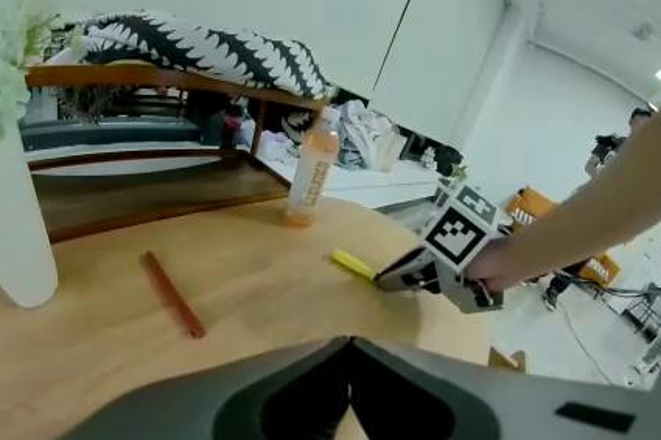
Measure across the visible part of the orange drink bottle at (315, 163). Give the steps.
True size ≈ 21.7 cm
Endpoints: (300, 225), (329, 108)
Size in the image = sqrt((329 - 300)^2 + (225 - 108)^2) = 121 px
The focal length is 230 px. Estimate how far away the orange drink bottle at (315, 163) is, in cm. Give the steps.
Depth = focal length * true size / size in the image = 230 * 21.7 / 121 = 41.2 cm
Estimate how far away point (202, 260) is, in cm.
29.1
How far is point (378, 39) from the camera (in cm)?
105.3
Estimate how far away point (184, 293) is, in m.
0.24
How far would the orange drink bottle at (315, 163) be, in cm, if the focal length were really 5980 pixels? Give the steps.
Depth = focal length * true size / size in the image = 5980 * 21.7 / 121 = 1072.4 cm
